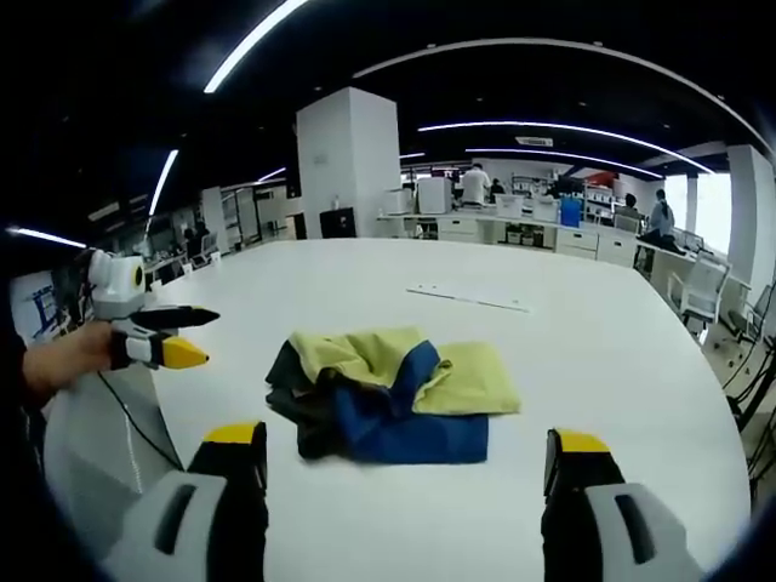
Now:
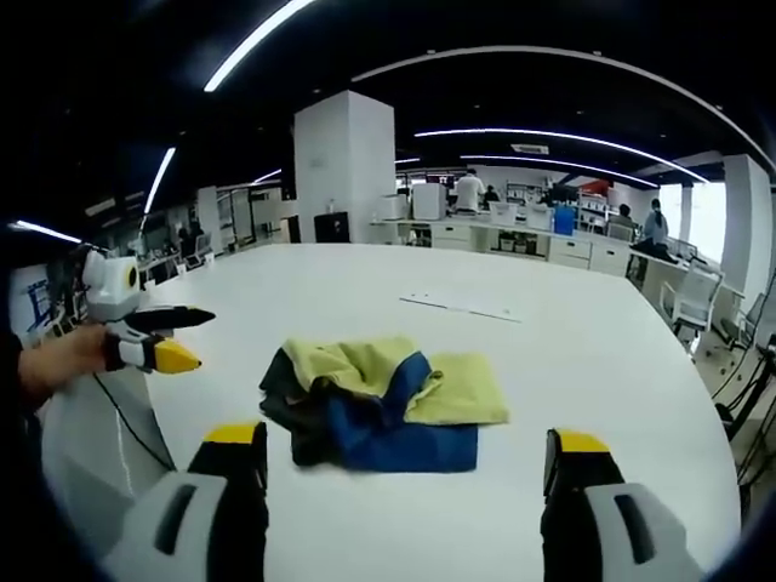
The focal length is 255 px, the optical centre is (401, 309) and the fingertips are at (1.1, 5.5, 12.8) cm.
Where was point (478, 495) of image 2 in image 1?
[487, 487]
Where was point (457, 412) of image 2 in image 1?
[467, 402]
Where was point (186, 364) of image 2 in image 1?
[193, 359]
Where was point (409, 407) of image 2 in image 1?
[418, 397]
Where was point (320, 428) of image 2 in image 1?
[327, 420]
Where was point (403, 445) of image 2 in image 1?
[412, 435]
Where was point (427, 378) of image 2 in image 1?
[436, 368]
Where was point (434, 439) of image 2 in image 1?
[444, 429]
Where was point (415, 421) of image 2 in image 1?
[424, 411]
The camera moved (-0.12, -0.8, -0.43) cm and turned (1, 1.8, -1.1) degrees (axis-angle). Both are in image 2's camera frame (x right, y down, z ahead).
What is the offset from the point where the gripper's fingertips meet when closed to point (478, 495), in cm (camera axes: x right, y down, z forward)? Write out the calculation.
Same point in image 1: (487, 487)
Lens distortion: too large to triangulate
Estimated depth: about 18.2 cm
Right of the camera: about 7.1 cm
Down from the camera: about 17.1 cm
Offset = (right, down, depth) - fingertips = (7.1, 17.1, 18.2) - (1.1, 5.5, 12.8) = (6.0, 11.6, 5.4) cm
Between the fingers? no
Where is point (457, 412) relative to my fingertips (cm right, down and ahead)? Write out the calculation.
Same point in image 1: (467, 402)
Lens distortion: small
Without the rotation = (467, 402) rotated by (-1, -1.8, 1.1) degrees = (457, 408)
Shift in y = 408 - 412 = -4 px, too small to triangulate
Estimated depth: about 27.8 cm
Right of the camera: about 6.6 cm
Down from the camera: about 12.1 cm
Offset = (right, down, depth) - fingertips = (6.6, 12.1, 27.8) - (1.1, 5.5, 12.8) = (5.5, 6.6, 15.0) cm
Between the fingers? no
